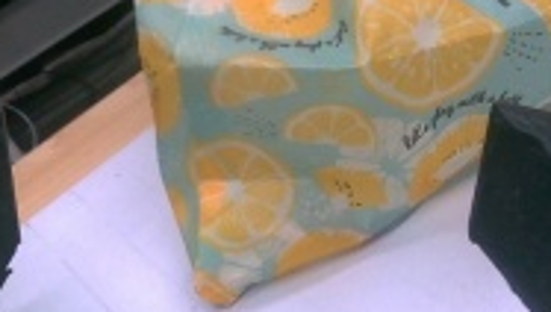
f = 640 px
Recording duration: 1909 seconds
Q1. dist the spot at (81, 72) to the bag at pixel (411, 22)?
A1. approx. 75.1 in

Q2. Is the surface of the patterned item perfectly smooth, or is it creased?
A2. The surface of the patterned item is creased.

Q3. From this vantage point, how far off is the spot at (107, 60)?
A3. approx. 79.2 in

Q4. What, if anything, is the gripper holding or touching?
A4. The gripper does not appear to be holding anything, although a patterned item lies close to its dark finger on the right.

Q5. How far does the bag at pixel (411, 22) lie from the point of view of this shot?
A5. approx. 8.8 in

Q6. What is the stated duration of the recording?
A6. The stated duration of the recording is 1909 seconds.

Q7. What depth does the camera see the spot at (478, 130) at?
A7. approx. 10.0 in

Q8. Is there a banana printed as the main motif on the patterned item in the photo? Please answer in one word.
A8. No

